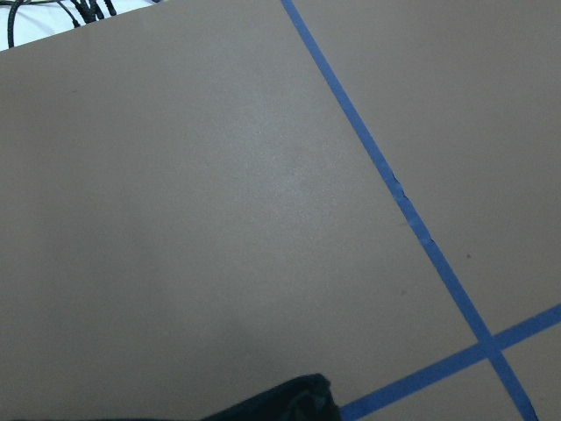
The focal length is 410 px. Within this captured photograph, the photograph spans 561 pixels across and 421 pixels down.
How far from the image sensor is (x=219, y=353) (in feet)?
0.869

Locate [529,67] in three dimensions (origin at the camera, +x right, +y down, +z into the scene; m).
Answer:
(0.220, -0.125, 0.357)

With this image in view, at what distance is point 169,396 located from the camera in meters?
0.255

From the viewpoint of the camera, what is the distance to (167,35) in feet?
1.267

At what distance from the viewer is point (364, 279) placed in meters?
0.283

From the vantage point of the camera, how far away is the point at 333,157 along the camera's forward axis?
325mm

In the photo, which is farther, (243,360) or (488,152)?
(488,152)

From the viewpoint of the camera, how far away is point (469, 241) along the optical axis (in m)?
0.292

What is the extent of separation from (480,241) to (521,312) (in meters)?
0.053

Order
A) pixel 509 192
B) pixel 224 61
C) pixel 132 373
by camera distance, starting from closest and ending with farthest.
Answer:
pixel 132 373 < pixel 509 192 < pixel 224 61

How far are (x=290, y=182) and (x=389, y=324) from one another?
0.126m

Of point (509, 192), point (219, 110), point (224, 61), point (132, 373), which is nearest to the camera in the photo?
point (132, 373)

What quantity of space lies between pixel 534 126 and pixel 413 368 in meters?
0.222

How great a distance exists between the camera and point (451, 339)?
26.5 cm

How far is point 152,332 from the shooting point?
27.2cm

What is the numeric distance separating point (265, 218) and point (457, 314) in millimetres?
148

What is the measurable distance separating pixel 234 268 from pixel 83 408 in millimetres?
127

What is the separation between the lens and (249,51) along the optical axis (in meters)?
0.375

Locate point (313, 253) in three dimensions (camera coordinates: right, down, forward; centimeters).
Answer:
(2.3, 3.2, 29.2)

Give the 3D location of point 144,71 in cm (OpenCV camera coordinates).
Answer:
(-12.5, -12.5, 36.8)

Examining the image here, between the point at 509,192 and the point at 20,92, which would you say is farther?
the point at 20,92

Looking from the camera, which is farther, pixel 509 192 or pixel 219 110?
pixel 219 110

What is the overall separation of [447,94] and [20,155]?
1.188 feet
